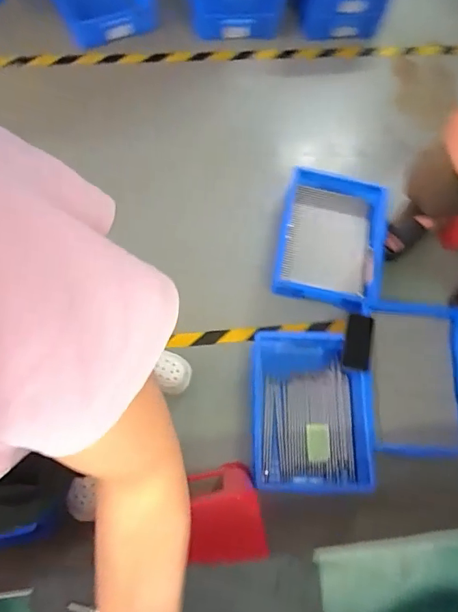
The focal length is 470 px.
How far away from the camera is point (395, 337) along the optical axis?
51.39 inches

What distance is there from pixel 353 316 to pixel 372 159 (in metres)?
0.618

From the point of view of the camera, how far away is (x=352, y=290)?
1424 mm

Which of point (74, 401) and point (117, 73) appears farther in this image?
point (117, 73)

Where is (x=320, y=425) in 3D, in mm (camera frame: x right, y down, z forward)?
(247, 323, 1279)

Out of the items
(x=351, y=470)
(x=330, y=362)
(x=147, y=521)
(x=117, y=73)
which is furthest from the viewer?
(x=117, y=73)

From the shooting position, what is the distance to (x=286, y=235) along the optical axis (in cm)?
145.3

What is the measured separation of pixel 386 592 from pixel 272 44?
162.5 centimetres

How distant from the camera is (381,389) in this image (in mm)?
1276

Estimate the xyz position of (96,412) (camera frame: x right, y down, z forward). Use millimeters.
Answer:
(-59, 48, 211)

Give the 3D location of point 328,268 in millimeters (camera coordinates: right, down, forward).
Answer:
(303, -114, 1439)

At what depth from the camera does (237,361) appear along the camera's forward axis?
1326 millimetres

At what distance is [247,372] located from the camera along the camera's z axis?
4.278 ft

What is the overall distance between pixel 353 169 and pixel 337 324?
61.5cm

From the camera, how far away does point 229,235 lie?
148.9 cm

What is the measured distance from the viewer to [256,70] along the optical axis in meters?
1.605

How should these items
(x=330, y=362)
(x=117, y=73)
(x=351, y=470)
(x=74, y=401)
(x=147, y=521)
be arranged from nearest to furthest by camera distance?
(x=74, y=401) → (x=147, y=521) → (x=351, y=470) → (x=330, y=362) → (x=117, y=73)

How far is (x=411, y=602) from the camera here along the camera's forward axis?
534mm

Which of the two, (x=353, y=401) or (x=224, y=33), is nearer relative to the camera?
(x=353, y=401)

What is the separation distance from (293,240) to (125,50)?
807mm

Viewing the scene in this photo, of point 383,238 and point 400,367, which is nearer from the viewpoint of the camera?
point 400,367

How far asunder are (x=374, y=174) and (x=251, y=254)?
1.798 feet

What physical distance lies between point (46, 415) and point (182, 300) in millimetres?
1198
